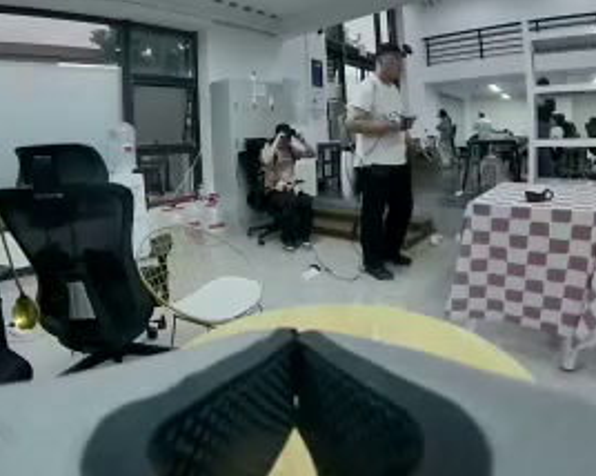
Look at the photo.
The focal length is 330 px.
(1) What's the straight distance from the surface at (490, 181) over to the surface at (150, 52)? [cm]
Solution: I'd say 530.2 centimeters.
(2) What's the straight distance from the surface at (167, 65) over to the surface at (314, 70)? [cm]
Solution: I'd say 242.8 centimeters.
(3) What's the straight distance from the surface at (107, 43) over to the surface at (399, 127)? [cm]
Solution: I'd say 342.0 centimeters.
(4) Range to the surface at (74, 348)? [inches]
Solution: 50.0 inches or so.
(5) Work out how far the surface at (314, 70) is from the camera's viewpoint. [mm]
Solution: It's roughly 5049 millimeters from the lens.
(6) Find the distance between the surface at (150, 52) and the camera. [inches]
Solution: That's 140.0 inches.
